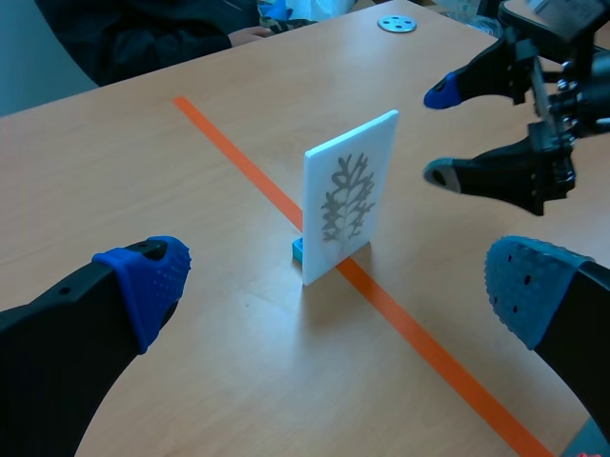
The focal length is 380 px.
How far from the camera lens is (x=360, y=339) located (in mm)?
319

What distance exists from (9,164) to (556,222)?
24.83 inches

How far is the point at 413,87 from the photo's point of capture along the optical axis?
567 mm

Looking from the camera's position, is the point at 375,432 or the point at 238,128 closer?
the point at 375,432

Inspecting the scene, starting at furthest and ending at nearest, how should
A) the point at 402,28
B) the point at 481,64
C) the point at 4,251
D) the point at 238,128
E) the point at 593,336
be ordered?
the point at 402,28 > the point at 238,128 > the point at 4,251 > the point at 481,64 > the point at 593,336

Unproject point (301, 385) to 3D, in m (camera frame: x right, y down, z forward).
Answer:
(-0.005, 0.118, 0.295)

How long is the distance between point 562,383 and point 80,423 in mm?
346

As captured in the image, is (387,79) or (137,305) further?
(387,79)

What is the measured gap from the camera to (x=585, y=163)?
0.471m

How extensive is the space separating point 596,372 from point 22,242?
455 mm

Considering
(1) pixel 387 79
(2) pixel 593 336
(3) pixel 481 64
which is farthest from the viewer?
(1) pixel 387 79

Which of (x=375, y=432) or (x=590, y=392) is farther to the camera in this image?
(x=375, y=432)

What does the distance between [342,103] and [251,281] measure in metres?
0.313

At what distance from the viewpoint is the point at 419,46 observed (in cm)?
64.6

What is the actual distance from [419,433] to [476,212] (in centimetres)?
24.3

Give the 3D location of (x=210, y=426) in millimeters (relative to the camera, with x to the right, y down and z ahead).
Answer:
(-73, 141, 275)

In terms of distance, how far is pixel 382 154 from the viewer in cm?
29.8

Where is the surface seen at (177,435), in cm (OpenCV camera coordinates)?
(-9.5, 14.5, 27.0)

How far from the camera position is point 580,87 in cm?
24.0

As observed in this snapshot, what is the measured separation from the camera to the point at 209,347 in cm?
31.1

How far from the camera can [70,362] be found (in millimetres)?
73

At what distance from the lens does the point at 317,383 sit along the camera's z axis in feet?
0.972

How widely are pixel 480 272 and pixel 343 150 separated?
0.652 feet
